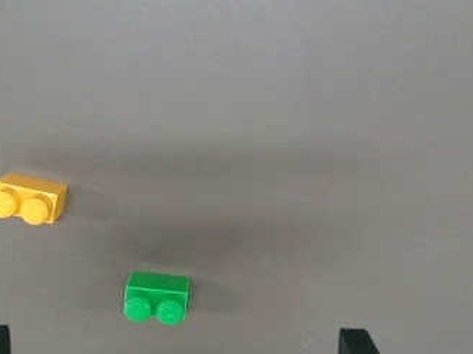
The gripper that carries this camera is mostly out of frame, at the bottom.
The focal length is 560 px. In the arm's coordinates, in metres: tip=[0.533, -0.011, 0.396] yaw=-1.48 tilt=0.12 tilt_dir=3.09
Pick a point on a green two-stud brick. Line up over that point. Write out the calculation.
Green two-stud brick: pixel (158, 295)
Going straight down, the gripper lands at: (208, 111)
Error right in the picture ≈ -0.052 m
Error up in the picture ≈ -0.177 m
Picture right, in the arm's axes = (cos(yaw), sin(yaw)) = (cos(-1.48), sin(-1.48)) = (0.091, -0.996)
Picture up, in the arm's axes = (-sin(yaw), cos(yaw)) = (0.996, 0.091)
Move = error right × picture right + error up × picture up = -0.052 × (0.091, -0.996) + (-0.177) × (0.996, 0.091) = (-0.181, 0.036) m
Goal = tip + move = (0.533, -0.011) + (-0.181, 0.036) = (0.352, 0.025) m
Distance to move = √((-0.181)² + 0.036²) = 0.185 m
Lined up before moving (within 0.02 m)? 0.185 ≥ 0.02, so no
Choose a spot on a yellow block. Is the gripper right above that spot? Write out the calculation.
Yellow block: pixel (33, 199)
Going straight down, the gripper lands at: (208, 111)
Error right in the picture ≈ -0.164 m
Error up in the picture ≈ -0.071 m
Picture right, in the arm's axes = (cos(yaw), sin(yaw)) = (cos(-1.48), sin(-1.48)) = (0.091, -0.996)
Picture up, in the arm's axes = (-sin(yaw), cos(yaw)) = (0.996, 0.091)
Move = error right × picture right + error up × picture up = -0.164 × (0.091, -0.996) + (-0.071) × (0.996, 0.091) = (-0.086, 0.157) m
Goal = tip + move = (0.533, -0.011) + (-0.086, 0.157) = (0.447, 0.146) m
Distance to move = √((-0.086)² + 0.157²) = 0.179 m
Lined up (within 0.02 m)? 0.179 ≥ 0.02, so no
